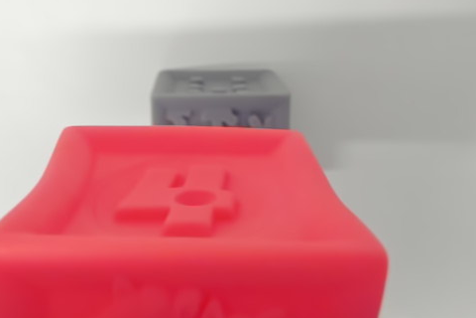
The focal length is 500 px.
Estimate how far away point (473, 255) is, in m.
0.27
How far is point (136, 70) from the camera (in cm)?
24.0
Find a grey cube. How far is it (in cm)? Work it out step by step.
Position in the image: (247, 97)
Edge pixels: (152, 98), (289, 98)
Apparent size = 289 - 152 = 137 px
Actual size: about 5.2 cm
Depth = focal length * actual size / apparent size = 500 * 5.2 / 137 = 19.0 cm
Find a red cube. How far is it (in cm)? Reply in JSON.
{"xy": [152, 296], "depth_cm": 7.0}
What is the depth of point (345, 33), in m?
0.23
